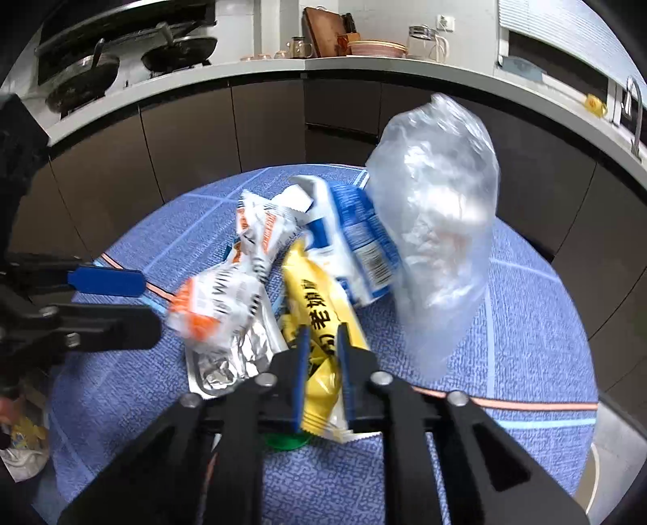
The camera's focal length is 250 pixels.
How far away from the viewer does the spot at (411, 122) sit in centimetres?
about 12.0 centimetres
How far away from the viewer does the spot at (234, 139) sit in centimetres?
about 74.1 centimetres
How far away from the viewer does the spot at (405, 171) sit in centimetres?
about 11.9 centimetres
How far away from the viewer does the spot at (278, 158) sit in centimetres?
about 92.5 centimetres
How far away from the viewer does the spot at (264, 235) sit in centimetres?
about 17.5 centimetres
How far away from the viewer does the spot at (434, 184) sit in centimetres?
about 11.1 centimetres
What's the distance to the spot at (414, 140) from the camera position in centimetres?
about 11.8 centimetres
